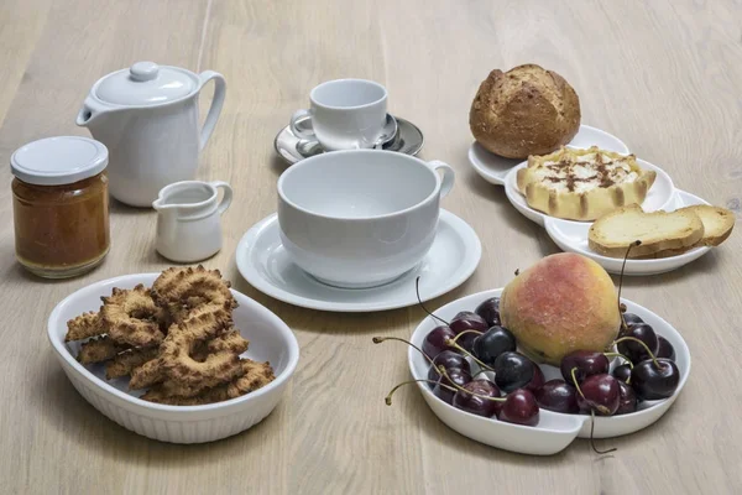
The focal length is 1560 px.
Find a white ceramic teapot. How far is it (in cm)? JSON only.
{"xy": [150, 126], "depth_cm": 120.3}
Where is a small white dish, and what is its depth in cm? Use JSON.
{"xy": [549, 422], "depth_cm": 95.6}
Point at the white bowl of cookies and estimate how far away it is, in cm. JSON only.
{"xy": [174, 353], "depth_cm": 95.2}
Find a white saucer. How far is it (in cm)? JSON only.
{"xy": [390, 296], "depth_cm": 110.3}
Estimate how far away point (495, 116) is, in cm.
130.1
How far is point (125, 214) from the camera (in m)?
1.24
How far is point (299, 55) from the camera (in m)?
1.58
